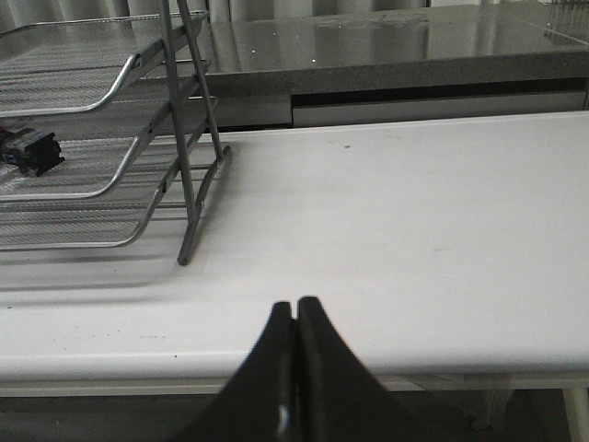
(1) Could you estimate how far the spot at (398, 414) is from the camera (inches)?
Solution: That's 2.6 inches.
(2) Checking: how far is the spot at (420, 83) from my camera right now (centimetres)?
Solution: Close to 69.2 centimetres.
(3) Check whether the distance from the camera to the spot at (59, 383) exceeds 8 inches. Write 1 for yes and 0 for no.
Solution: 1
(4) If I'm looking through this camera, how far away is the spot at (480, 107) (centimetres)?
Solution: I'd say 71.9 centimetres.
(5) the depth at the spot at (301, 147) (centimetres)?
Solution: It's about 66.9 centimetres away.
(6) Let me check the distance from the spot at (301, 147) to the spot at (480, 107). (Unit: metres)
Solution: ~0.296 metres
